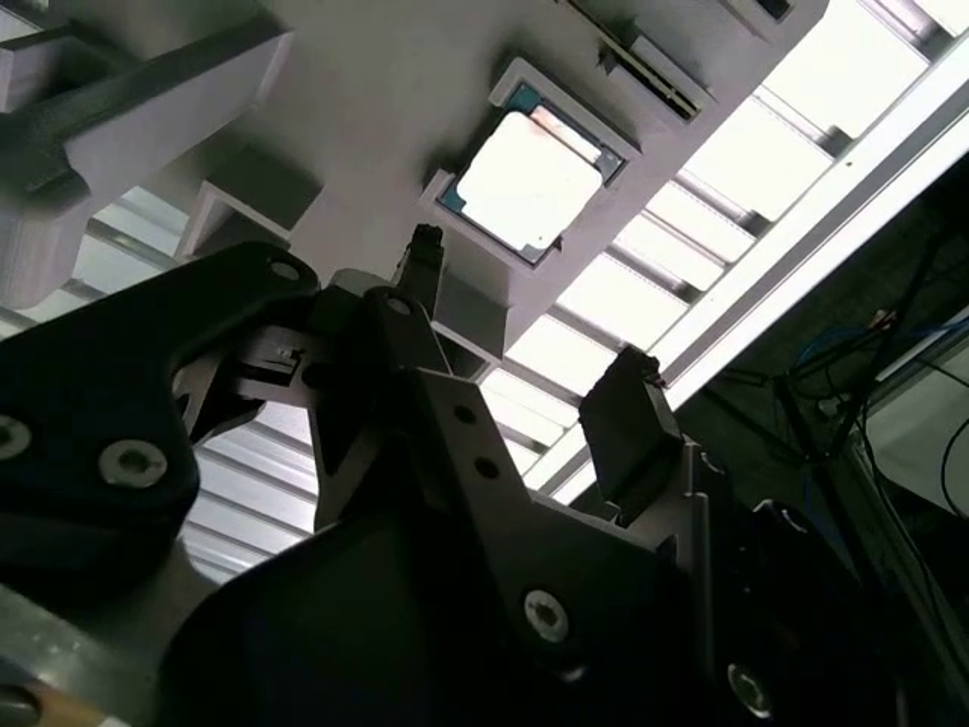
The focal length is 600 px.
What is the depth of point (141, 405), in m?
0.069
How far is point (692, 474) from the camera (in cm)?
10.8
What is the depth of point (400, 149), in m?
0.231
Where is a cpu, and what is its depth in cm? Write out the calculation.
Pixel: (530, 182)
Endpoints: (492, 236), (569, 123)
Apparent size = √((569 - 492)² + (236 - 123)²) = 137 px
Real size ≈ 5.0 cm
Depth = focal length · real size / apparent size = 600 · 5.0 / 137 = 21.9 cm
